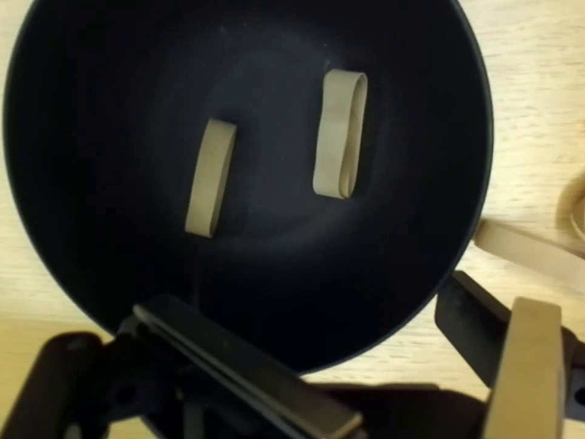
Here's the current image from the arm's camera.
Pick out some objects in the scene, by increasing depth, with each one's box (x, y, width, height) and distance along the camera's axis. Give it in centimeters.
1. beige rubber band: [313, 70, 55, 129], 18.4 cm
2. black bowl: [4, 0, 488, 371], 20.2 cm
3. beige rubber band: [185, 119, 51, 119], 20.6 cm

